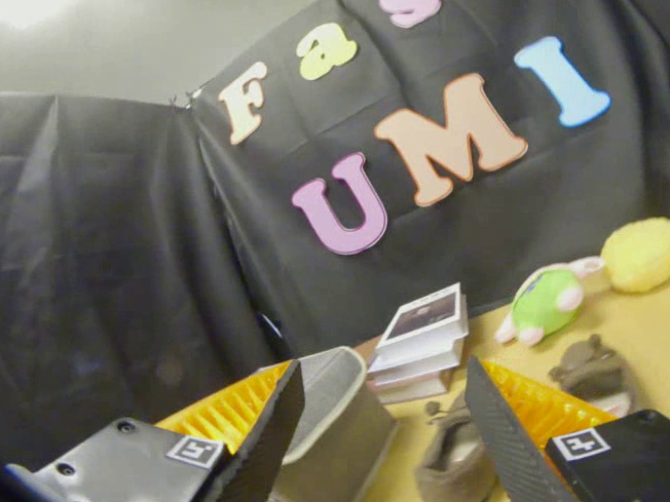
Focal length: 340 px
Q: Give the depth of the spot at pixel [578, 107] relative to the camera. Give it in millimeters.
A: 643
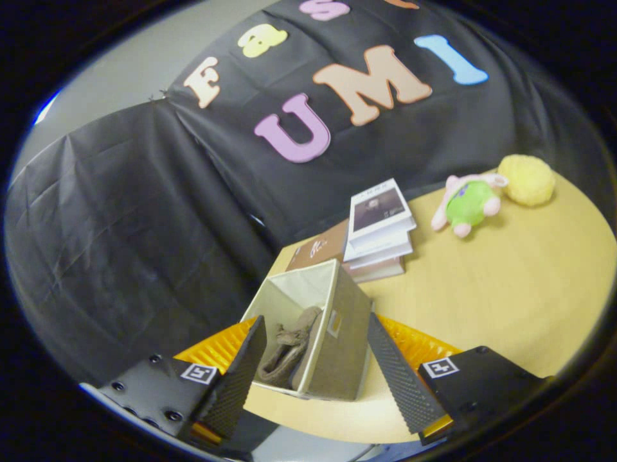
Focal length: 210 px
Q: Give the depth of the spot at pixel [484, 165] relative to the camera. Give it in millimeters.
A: 583
